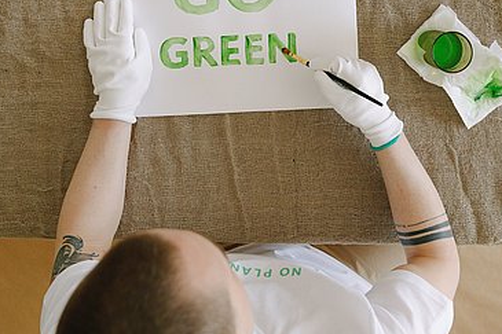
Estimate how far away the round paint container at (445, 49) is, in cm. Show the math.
Edge pixels: (418, 46), (472, 46)
True size: about 7.2 cm
Size in pixels = 472 - 418 = 54 px
Focal length: about 700 px
Distance from the camera = focal length * true size / size in pixels = 700 * 7.2 / 54 = 93.3 cm
